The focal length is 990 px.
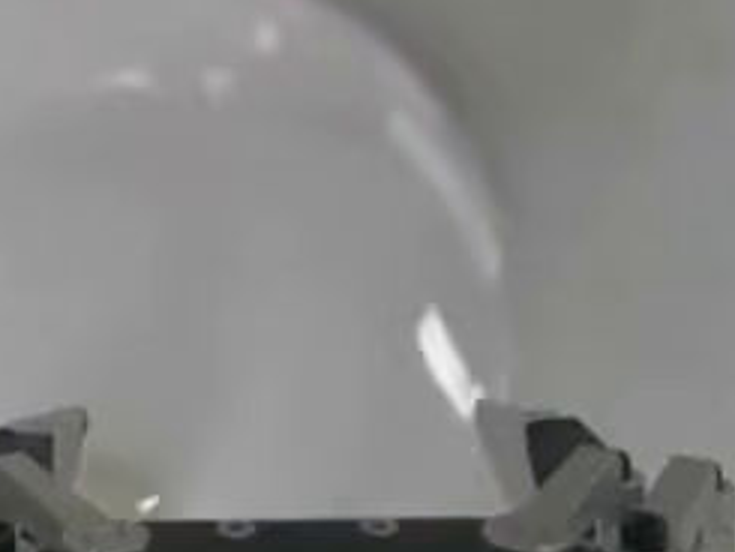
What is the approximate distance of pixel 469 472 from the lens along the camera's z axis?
1.477 feet

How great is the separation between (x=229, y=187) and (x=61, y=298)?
82mm

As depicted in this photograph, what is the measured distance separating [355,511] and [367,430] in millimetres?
36

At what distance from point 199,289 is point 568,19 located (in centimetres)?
20.7

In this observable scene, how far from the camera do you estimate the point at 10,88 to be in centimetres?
36.2

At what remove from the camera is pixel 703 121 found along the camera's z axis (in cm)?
48.7

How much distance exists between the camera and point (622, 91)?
46.9 cm

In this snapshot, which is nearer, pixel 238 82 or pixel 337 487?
pixel 238 82

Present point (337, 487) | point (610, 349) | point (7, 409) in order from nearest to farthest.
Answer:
point (7, 409), point (337, 487), point (610, 349)

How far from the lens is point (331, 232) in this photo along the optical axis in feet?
1.379

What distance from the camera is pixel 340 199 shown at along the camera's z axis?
0.419m

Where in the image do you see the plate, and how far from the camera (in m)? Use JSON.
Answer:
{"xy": [115, 205], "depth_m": 0.389}

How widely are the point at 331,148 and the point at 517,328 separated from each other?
0.124 meters

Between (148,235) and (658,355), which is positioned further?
(658,355)

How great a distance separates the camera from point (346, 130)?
0.410 metres

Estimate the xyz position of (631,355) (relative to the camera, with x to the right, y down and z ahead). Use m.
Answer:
(0.122, 0.036, 0.489)

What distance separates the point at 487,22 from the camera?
441mm

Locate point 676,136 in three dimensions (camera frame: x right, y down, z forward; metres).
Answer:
(0.143, -0.067, 0.483)
